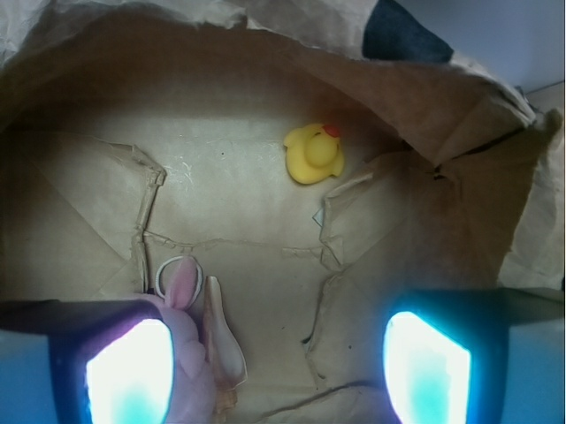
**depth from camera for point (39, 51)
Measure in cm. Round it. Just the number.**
8

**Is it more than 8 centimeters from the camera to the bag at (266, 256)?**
Yes

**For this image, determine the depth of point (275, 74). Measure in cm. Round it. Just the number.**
15

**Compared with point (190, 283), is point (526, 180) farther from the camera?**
No

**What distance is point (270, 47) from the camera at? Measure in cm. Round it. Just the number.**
14

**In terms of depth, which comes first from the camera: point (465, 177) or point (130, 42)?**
point (465, 177)

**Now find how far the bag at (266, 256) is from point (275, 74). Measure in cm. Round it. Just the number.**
10

